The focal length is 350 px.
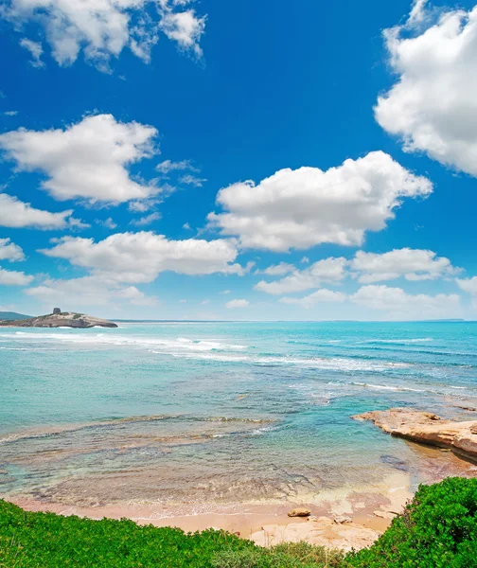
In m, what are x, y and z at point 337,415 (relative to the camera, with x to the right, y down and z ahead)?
(5.97, 7.91, 21.22)

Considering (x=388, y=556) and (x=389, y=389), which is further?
(x=389, y=389)

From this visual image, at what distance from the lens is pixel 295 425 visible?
1881cm

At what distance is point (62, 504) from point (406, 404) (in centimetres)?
2208

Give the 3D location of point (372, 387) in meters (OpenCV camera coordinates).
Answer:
(11.48, 8.88, 30.14)

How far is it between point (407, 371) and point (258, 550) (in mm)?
37538

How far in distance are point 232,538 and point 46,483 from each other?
808 cm

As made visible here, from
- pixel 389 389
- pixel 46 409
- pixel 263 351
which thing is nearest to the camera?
pixel 46 409

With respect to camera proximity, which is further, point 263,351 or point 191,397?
point 263,351

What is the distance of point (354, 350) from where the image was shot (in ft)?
204

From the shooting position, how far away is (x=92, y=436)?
16.5 meters

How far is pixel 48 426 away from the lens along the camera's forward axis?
17938mm

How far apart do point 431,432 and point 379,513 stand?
26.7 feet

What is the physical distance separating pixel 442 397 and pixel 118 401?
23.9m

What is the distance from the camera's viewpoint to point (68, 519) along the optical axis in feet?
26.1

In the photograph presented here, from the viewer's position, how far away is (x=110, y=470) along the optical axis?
42.5 feet

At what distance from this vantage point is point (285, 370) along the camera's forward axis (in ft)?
128

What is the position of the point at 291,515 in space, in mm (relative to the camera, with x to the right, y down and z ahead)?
(1512, 6545, 9945)

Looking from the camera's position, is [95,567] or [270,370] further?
[270,370]

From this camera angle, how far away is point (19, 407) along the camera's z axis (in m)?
21.1

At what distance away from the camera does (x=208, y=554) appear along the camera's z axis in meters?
6.31

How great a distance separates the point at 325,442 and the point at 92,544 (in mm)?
12044

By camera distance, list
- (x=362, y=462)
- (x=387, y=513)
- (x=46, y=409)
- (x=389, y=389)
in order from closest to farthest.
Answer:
(x=387, y=513) → (x=362, y=462) → (x=46, y=409) → (x=389, y=389)
